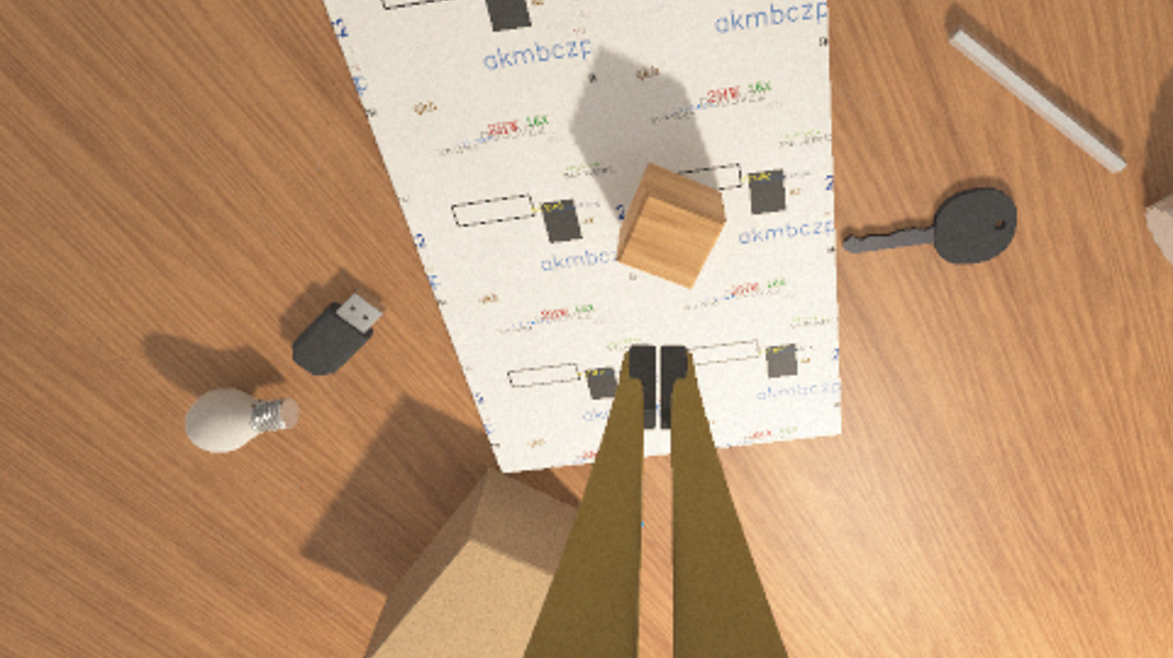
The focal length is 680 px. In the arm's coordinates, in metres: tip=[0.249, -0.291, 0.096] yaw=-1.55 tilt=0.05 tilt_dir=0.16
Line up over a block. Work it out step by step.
Block: at (671, 227)
Going straight down, the gripper lands at: (659, 275)
Offset right in the picture ≈ 0.003 m
Offset up in the picture ≈ 0.015 m
Picture right, in the arm's axes = (cos(yaw), sin(yaw)) = (cos(-1.55), sin(-1.55)) = (0.021, -1.000)
Picture up, in the arm's axes = (-sin(yaw), cos(yaw)) = (1.000, 0.021)
Move = offset right × picture right + offset up × picture up = 0.003 × (0.021, -1.000) + 0.015 × (1.000, 0.021) = (0.015, -0.003) m
Goal = tip + move = (0.249, -0.291) + (0.015, -0.003) = (0.264, -0.294) m
Distance to move = √(0.015² + (-0.003)²) = 0.015 m
Lined up before the move (within 0.02 m)? 0.015 < 0.02, so yes
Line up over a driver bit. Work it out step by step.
Driver bit: at (1035, 98)
Going straight down, the gripper lands at: (659, 275)
Offset right in the picture ≈ 0.114 m
Offset up in the picture ≈ 0.046 m
Picture right, in the arm's axes = (cos(yaw), sin(yaw)) = (cos(-1.55), sin(-1.55)) = (0.021, -1.000)
Picture up, in the arm's axes = (-sin(yaw), cos(yaw)) = (1.000, 0.021)
Move = offset right × picture right + offset up × picture up = 0.114 × (0.021, -1.000) + 0.046 × (1.000, 0.021) = (0.048, -0.113) m
Goal = tip + move = (0.249, -0.291) + (0.048, -0.113) = (0.297, -0.404) m
Distance to move = √(0.048² + (-0.113)²) = 0.123 m
Lined up before the move (within 0.02 m)? 0.123 ≥ 0.02, so no
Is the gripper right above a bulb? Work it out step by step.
Bulb: at (235, 417)
Going straight down, the gripper lands at: (659, 275)
Offset right in the picture ≈ -0.156 m
Offset up in the picture ≈ -0.071 m
Picture right, in the arm's axes = (cos(yaw), sin(yaw)) = (cos(-1.55), sin(-1.55)) = (0.021, -1.000)
Picture up, in the arm's axes = (-sin(yaw), cos(yaw)) = (1.000, 0.021)
Move = offset right × picture right + offset up × picture up = -0.156 × (0.021, -1.000) + (-0.071) × (1.000, 0.021) = (-0.074, 0.155) m
Goal = tip + move = (0.249, -0.291) + (-0.074, 0.155) = (0.175, -0.136) m
Distance to move = √((-0.074)² + 0.155²) = 0.172 m
Lined up (within 0.02 m)? 0.172 ≥ 0.02, so no
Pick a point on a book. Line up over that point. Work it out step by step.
Book: at (566, 108)
Going straight down, the gripper lands at: (659, 275)
Offset right in the picture ≈ -0.027 m
Offset up in the picture ≈ 0.043 m
Picture right, in the arm's axes = (cos(yaw), sin(yaw)) = (cos(-1.55), sin(-1.55)) = (0.021, -1.000)
Picture up, in the arm's axes = (-sin(yaw), cos(yaw)) = (1.000, 0.021)
Move = offset right × picture right + offset up × picture up = -0.027 × (0.021, -1.000) + 0.043 × (1.000, 0.021) = (0.042, 0.028) m
Goal = tip + move = (0.249, -0.291) + (0.042, 0.028) = (0.291, -0.263) m
Distance to move = √(0.042² + 0.028²) = 0.050 m
Lined up before the move (within 0.02 m)? 0.050 ≥ 0.02, so no
